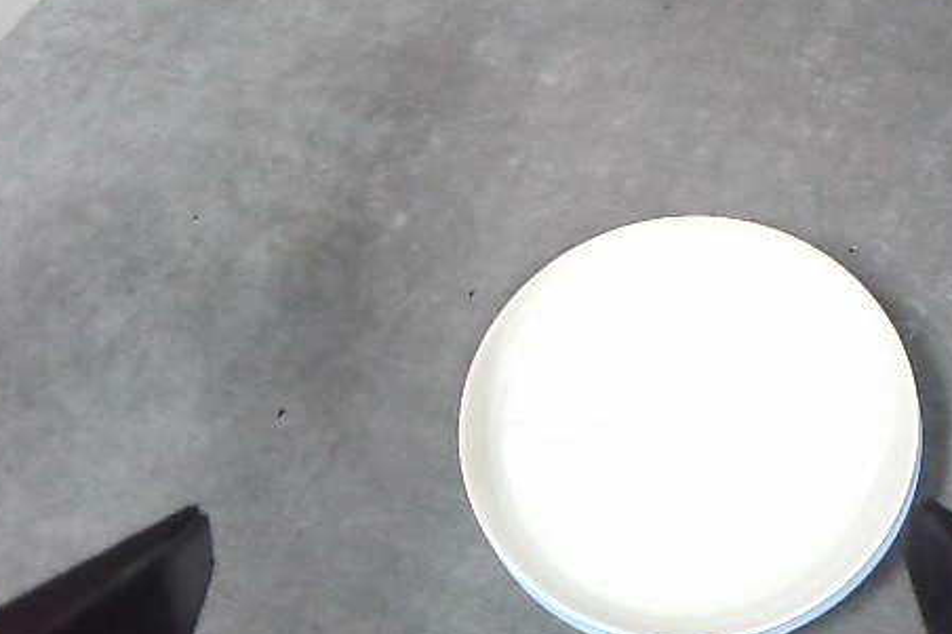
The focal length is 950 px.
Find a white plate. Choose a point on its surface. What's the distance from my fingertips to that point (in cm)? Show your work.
Where the fingertips would meet: pixel (566, 534), depth ≈ 12.3 cm
White plate: pixel (689, 430), depth ≈ 44.2 cm
Forward = object depth - fingertip depth = 44.2 - 12.3 = 31.9 cm
Right of the fingertips ≈ 6.0 cm
Down from the fingertips ≈ 2.8 cm
Distance = √(forward² + right² + down²) = √(31.9² + 6.0² + 2.8²) = 32.6 cm
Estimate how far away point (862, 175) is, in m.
0.504
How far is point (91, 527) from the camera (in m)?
0.503
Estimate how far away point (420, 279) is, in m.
0.539
